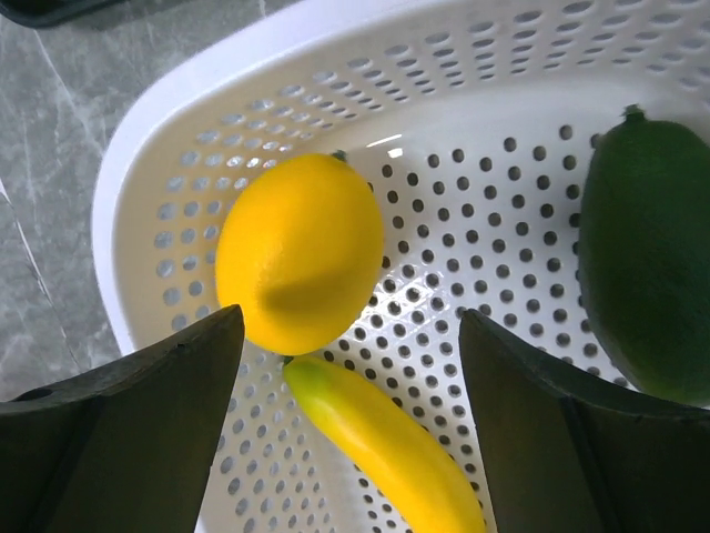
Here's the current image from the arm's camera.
Prompt: By how much should the gripper move forward to bring its tips level with the dark green fruit @ (645, 230)?
Response: 11 millimetres.

Prompt: How deep is the yellow fruit @ (302, 241) relative to the fingertips, in the gripper's pointing direction?
Response: 26 millimetres.

Prompt: Align with the yellow fruit @ (302, 241): left or right?
1: right
2: left
Response: 2

Prompt: Quick one: lateral offset from the jaws to the yellow banana @ (403, 460)?
1: left 24 millimetres
2: right 24 millimetres
Response: 2

Prompt: What left-right shift would put the TCP in line with the dark green fruit @ (645, 230)?
1: left 91 millimetres
2: right 91 millimetres
Response: 2

